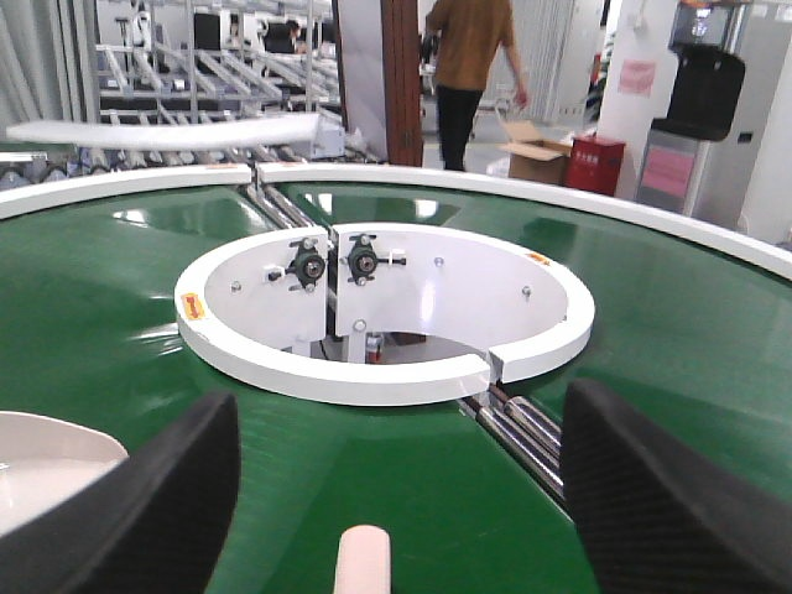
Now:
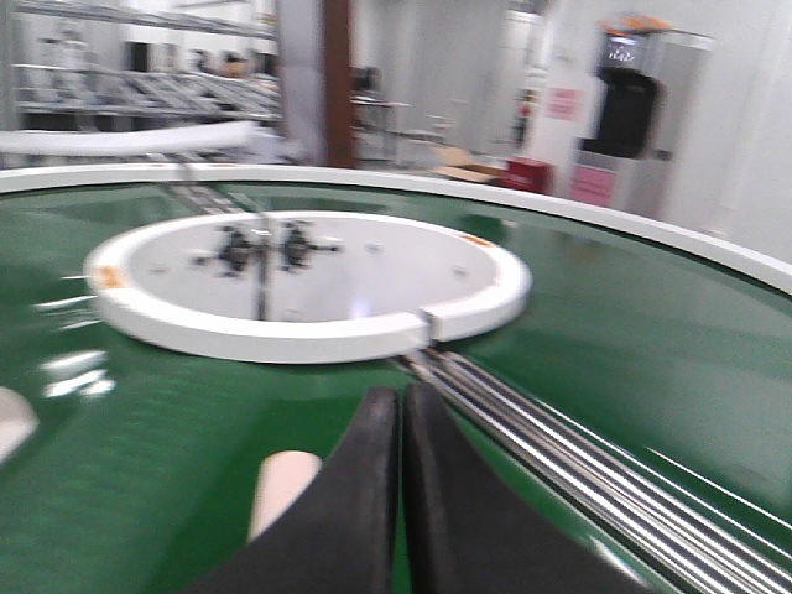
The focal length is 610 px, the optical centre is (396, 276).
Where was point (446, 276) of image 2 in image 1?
[513, 295]
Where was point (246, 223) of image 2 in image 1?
[315, 238]
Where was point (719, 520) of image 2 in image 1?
out of view
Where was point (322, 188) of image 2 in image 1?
[387, 187]
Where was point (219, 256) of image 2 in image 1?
[289, 270]
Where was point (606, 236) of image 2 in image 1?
[679, 247]
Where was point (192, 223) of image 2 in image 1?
[264, 240]
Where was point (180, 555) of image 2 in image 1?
out of view
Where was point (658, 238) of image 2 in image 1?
[735, 252]
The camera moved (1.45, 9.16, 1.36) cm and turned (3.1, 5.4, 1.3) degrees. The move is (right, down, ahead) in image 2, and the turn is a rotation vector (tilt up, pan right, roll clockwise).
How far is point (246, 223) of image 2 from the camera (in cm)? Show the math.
Match in image 1: (315, 238)
Lens distortion: small
With the camera's turn undone = (315, 238) rotated by (-3.1, -5.4, -1.3) degrees = (255, 273)
Shift in y = 273 - 223 = 50 px
Pixels from centre = 273 - 276 = -3 px
Depth = (focal length * move down - pixels from centre * move ahead) / shift = (610 * 9.16 - (-3) * 1.36) / 50 = (5587.6 - (-4.08)) / 50 = 5591.68 / 50 = 111.8 cm
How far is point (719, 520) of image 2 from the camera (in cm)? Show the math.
Match in image 1: out of view, so can't triangulate
Depth: about 49.5 cm
